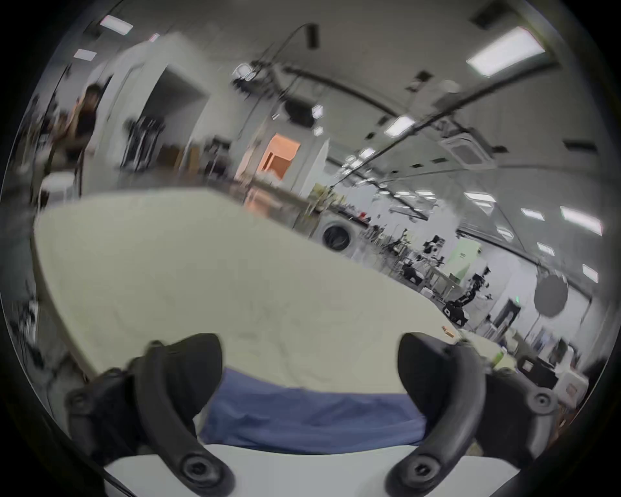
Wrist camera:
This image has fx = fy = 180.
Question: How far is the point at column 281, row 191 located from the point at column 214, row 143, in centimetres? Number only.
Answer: 451.5

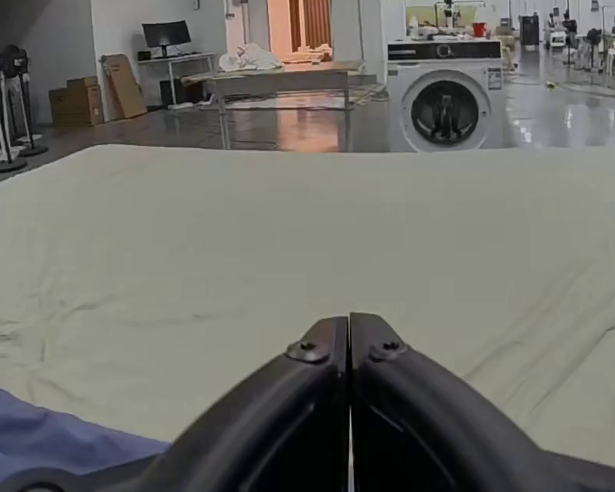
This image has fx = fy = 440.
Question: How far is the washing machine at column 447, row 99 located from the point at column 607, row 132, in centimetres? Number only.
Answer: 222.3

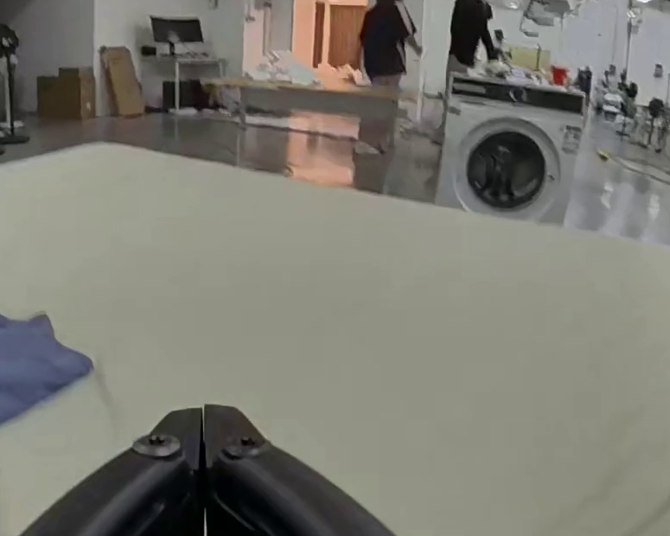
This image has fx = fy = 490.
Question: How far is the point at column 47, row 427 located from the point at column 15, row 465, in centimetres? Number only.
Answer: 5.1

